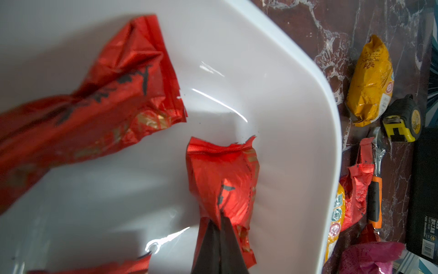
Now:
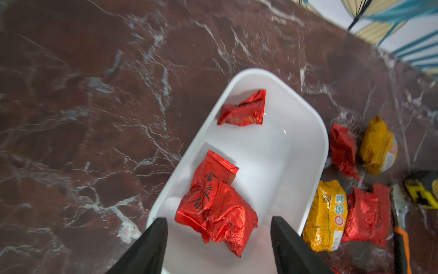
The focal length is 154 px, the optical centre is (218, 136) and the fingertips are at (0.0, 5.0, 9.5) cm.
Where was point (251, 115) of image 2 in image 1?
[144, 111]
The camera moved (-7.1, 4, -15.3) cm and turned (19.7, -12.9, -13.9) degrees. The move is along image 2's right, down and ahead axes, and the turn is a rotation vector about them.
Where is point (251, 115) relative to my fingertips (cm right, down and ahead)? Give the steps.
In image 1: (144, 111)
Lens distortion: small
Without the rotation = (144, 111) rotated by (-19.7, 12.9, 13.9) degrees = (185, 152)
Shift in x = 185 − 251 = -66 px
Pixels from centre = 185 − 218 = -33 px
Depth = (focal length × move right − pixels from centre × move ahead) ÷ shift = (154 × (-7.1) − (-33) × (-15.3)) ÷ (-66) = (-1093.4 − 504.9) ÷ (-66) = -1598.3 ÷ (-66) = 24.2 cm
Right of the camera ≈ 5.2 cm
Down from the camera ≈ -3.1 cm
From the fingertips = (right, down, depth) − fingertips = (5.2, -3.1, 24.2) − (0.0, 5.0, 9.5) = (5.2, -8.1, 14.7) cm
Between the fingers? no
